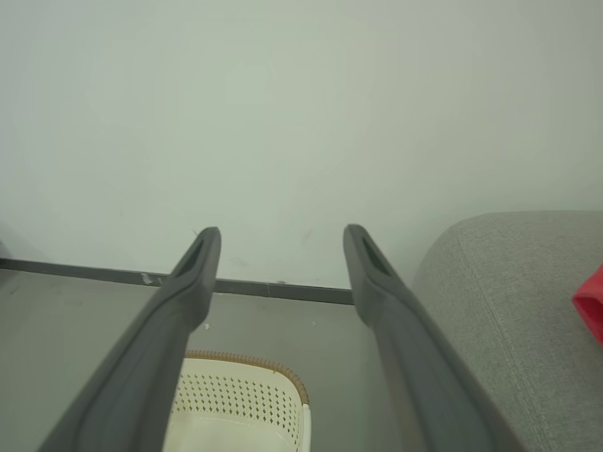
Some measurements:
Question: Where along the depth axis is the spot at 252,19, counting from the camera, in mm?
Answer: 445mm

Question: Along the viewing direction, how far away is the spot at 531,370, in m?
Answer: 0.25m

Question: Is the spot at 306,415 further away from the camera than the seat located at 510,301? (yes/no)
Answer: yes

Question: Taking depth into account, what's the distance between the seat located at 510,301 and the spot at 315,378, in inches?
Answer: 15in

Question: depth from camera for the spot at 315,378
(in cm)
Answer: 58cm

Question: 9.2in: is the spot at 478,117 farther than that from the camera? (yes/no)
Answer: yes

